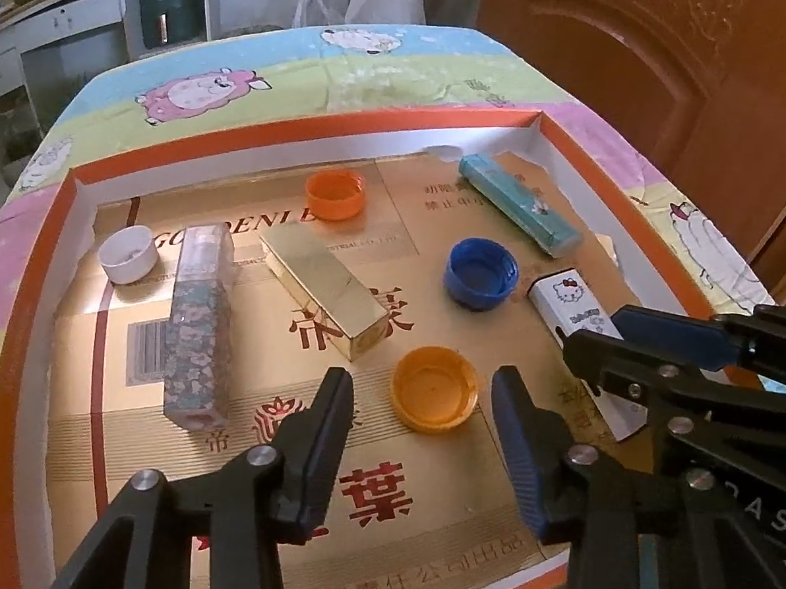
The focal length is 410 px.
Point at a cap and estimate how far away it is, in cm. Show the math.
Position in the image: (434, 381)
Edges: (390, 389), (477, 389)
Size in the image = 477 - 390 = 87 px
True size: about 3.0 cm
Depth = focal length * true size / size in the image = 410 * 3.0 / 87 = 14.1 cm
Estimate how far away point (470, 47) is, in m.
0.434
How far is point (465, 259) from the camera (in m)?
0.170
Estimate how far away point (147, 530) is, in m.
0.049
